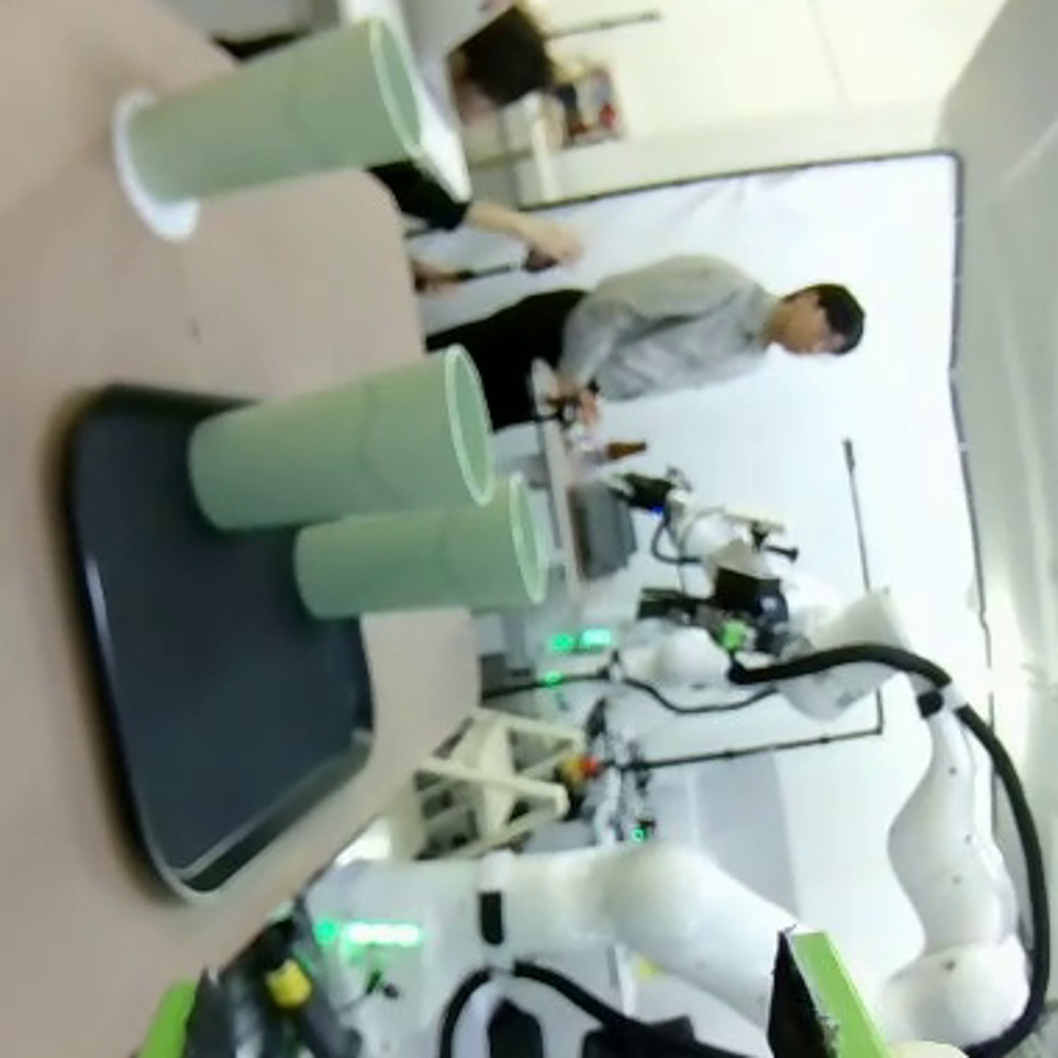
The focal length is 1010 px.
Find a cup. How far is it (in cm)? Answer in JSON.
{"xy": [396, 438], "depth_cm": 52.2}
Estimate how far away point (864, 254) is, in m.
2.86
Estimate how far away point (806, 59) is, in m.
4.15
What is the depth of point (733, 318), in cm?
237.3
